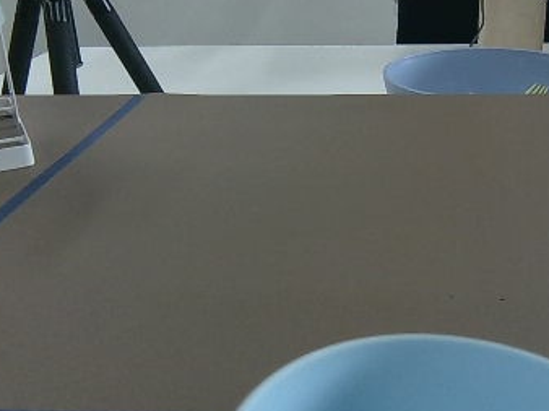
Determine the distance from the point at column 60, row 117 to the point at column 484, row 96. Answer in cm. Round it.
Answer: 32
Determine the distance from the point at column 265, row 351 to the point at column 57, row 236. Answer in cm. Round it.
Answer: 16
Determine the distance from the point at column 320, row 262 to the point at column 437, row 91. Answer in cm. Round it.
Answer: 44
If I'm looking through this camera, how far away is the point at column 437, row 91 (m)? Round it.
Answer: 0.75
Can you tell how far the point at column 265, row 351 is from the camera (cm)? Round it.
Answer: 29
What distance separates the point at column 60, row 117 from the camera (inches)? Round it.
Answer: 23
